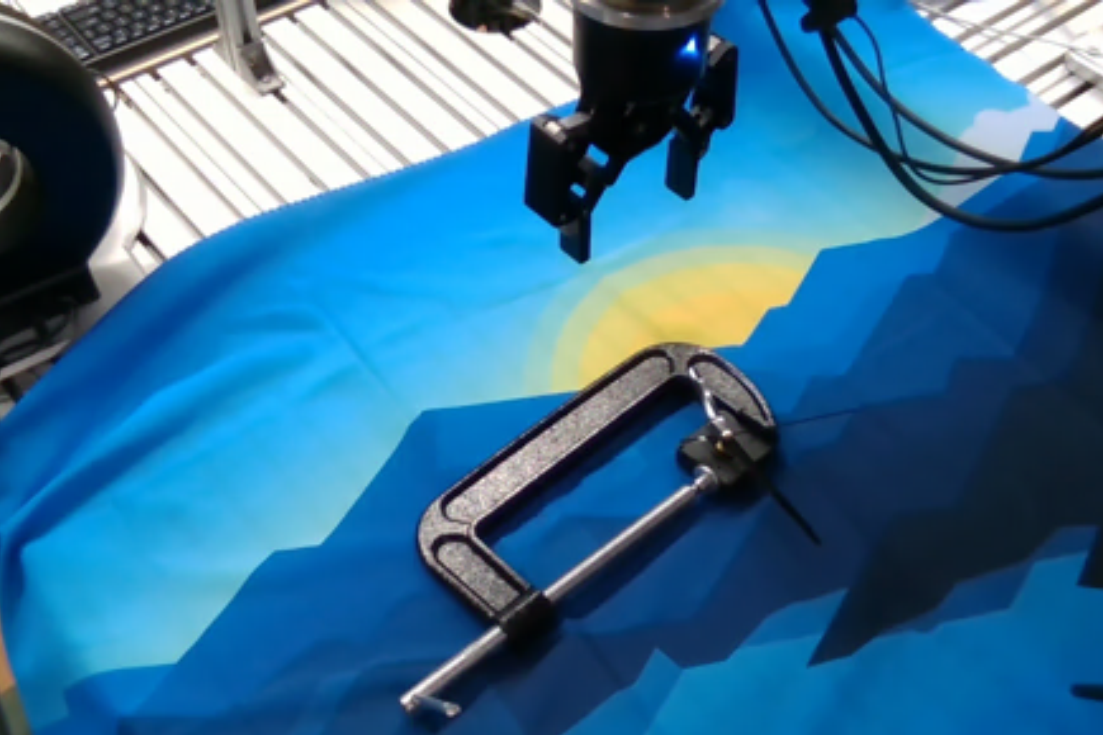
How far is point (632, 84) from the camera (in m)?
0.63
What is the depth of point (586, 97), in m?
0.65
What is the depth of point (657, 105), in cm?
67.4
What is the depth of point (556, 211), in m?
0.67
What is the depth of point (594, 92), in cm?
64.1
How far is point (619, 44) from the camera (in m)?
0.61
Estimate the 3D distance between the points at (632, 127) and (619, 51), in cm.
5.4
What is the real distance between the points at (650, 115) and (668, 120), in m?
0.02
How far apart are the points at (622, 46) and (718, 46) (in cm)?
10.2
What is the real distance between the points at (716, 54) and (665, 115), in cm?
4.8
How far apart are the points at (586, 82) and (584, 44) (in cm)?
2.1
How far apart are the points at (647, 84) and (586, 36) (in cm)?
4.1
